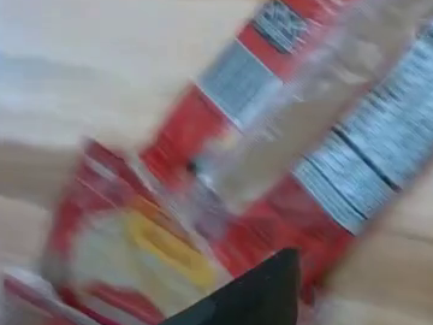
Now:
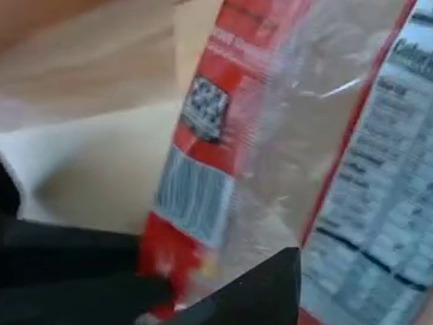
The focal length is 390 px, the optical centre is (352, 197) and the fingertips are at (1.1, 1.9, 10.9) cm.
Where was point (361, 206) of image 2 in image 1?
[373, 123]
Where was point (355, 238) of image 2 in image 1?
[361, 144]
